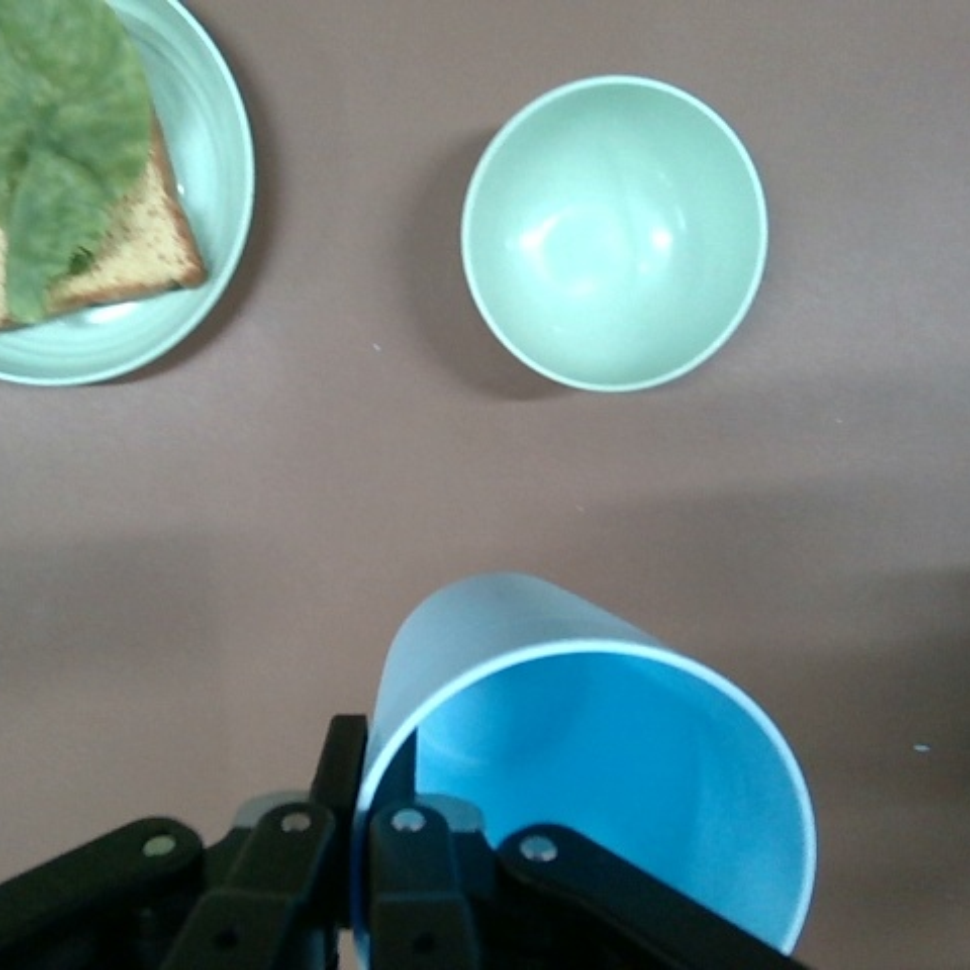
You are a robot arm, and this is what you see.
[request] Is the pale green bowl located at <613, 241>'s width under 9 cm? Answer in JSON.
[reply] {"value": false}
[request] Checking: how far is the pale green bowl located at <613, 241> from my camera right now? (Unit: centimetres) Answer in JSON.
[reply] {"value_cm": 38.7}
